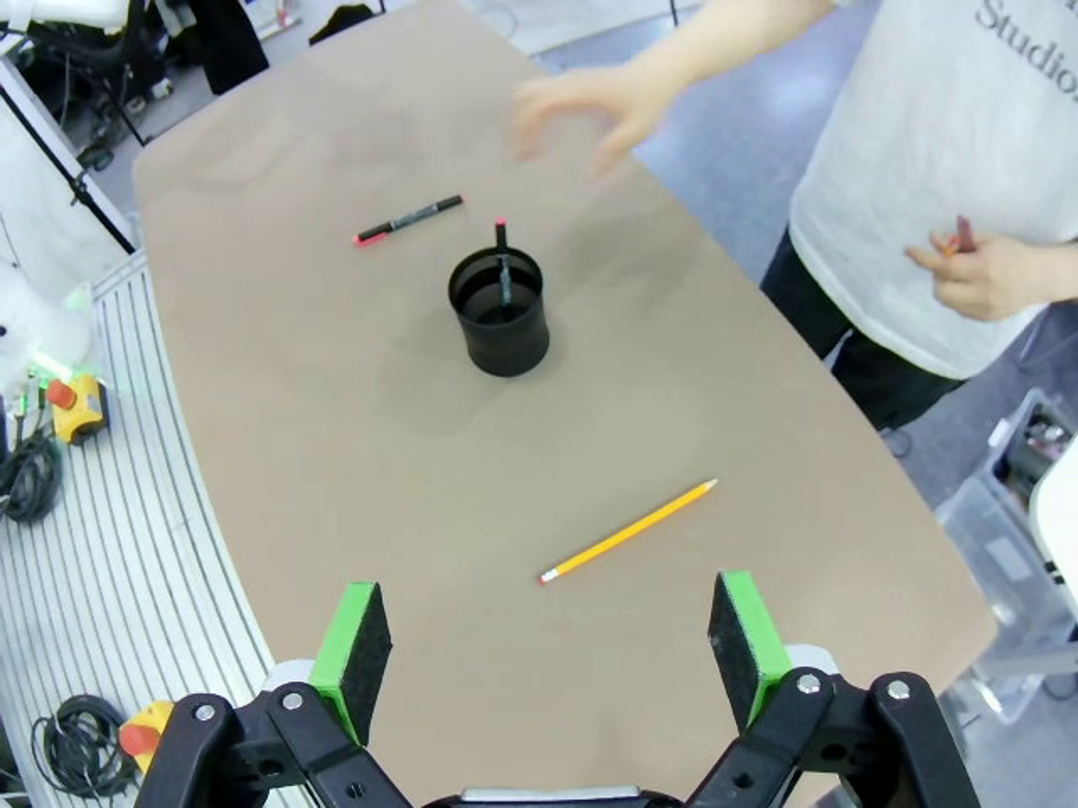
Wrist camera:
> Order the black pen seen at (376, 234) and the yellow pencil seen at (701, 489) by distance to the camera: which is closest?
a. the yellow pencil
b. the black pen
a. the yellow pencil
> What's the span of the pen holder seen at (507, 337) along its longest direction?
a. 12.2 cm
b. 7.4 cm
a. 12.2 cm
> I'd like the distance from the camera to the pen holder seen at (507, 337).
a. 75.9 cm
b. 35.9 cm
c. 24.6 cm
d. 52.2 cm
d. 52.2 cm
